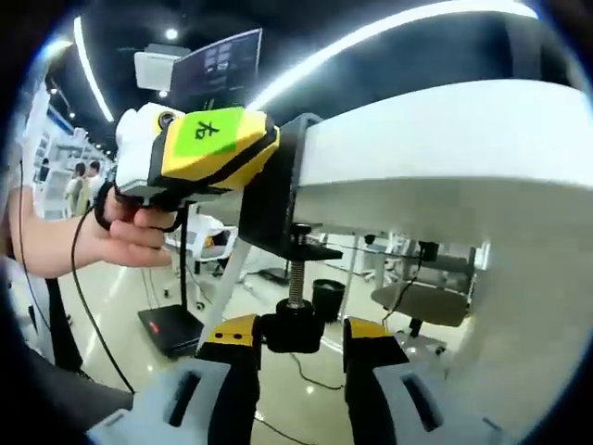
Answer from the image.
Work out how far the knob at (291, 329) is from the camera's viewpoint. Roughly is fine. About 9 centimeters
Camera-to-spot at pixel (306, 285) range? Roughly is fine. About 209 centimeters
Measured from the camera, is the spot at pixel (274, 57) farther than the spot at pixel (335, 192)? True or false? True
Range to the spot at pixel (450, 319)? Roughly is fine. About 58 centimeters
